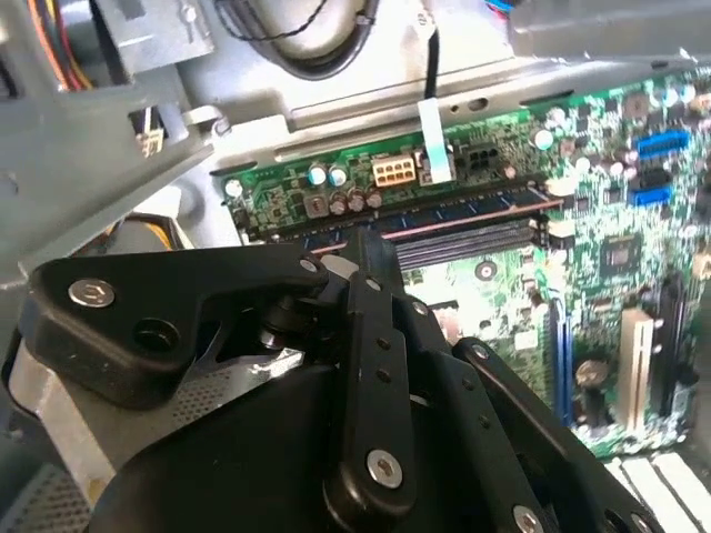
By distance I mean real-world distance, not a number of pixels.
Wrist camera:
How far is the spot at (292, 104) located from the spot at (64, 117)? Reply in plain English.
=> From the spot at (292, 104) to the spot at (64, 117) it is 11.5 centimetres.
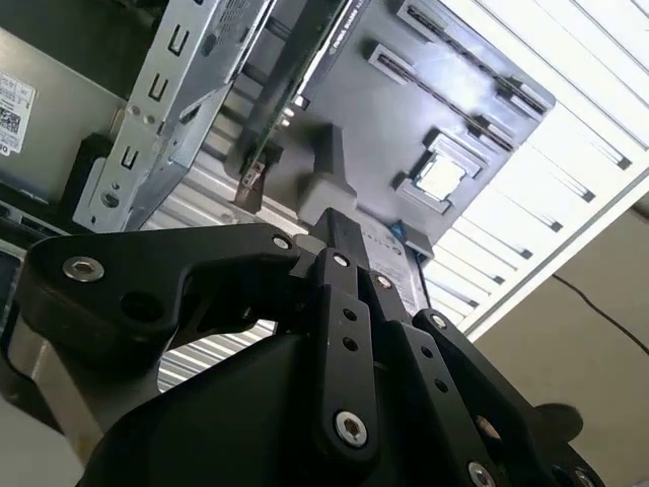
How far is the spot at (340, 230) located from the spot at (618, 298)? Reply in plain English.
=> From the spot at (340, 230) to the spot at (618, 298) it is 158.7 centimetres.
